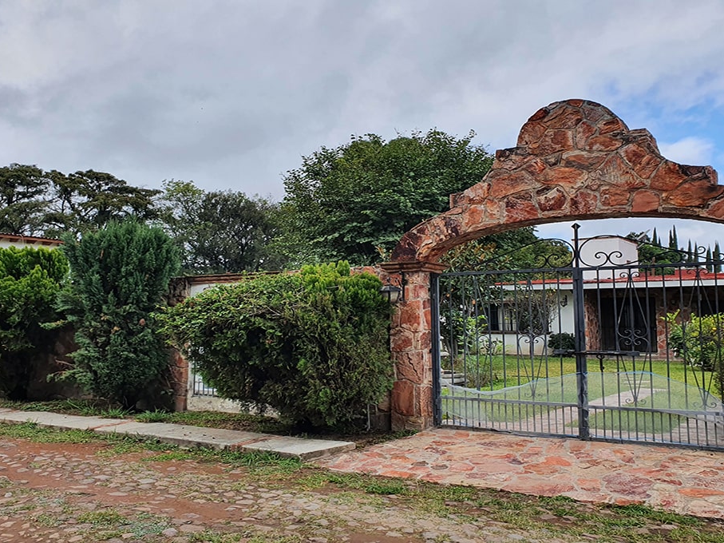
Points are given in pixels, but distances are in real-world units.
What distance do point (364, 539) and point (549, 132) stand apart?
15.3 ft

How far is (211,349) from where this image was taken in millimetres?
6571

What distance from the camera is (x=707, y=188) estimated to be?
572cm

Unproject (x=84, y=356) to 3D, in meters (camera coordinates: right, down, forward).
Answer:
(-3.83, 1.17, 8.31)

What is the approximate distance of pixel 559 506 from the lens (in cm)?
428

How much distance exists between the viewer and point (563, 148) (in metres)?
6.42

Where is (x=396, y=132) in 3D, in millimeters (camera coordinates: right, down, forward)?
(1426, -5771, 25038)

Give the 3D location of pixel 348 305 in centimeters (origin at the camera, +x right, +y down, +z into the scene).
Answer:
(-15, 37, 659)

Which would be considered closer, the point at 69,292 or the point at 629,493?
the point at 629,493

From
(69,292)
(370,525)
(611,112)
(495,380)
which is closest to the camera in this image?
(370,525)

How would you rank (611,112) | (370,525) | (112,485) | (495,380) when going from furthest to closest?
(495,380) → (611,112) → (112,485) → (370,525)

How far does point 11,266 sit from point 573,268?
28.1ft

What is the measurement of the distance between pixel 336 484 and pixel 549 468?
1899 mm

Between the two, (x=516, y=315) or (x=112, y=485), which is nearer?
(x=112, y=485)

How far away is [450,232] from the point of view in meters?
6.95

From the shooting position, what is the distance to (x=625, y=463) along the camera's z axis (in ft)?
17.9

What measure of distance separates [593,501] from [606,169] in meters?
3.35

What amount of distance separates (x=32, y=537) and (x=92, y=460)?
241 cm

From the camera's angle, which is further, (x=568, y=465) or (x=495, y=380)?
(x=495, y=380)

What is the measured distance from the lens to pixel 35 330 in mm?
9851

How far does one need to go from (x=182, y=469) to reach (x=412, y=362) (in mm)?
2852

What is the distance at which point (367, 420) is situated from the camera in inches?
287

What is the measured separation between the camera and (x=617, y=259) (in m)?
6.56
